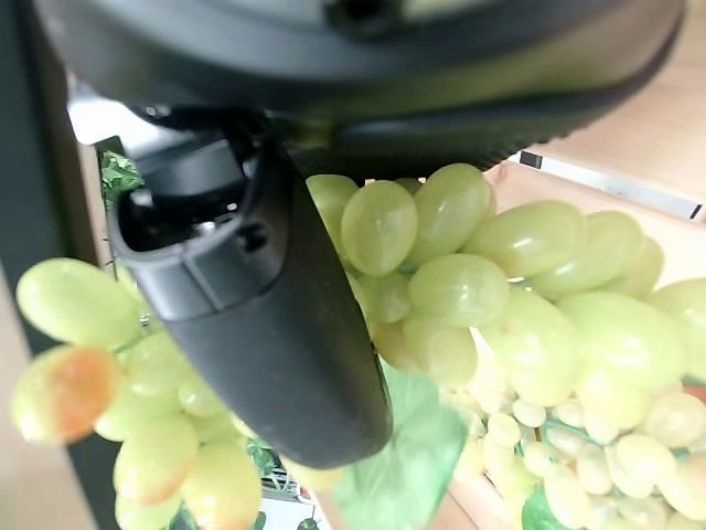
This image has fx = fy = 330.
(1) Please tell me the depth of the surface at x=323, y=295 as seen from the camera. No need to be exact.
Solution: Roughly 0.06 m from the viewpoint.
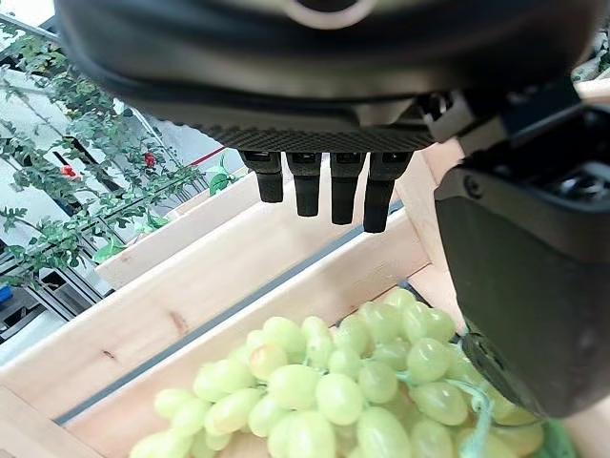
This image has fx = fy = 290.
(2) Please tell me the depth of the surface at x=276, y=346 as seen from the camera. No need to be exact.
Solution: Roughly 0.16 m from the viewpoint.
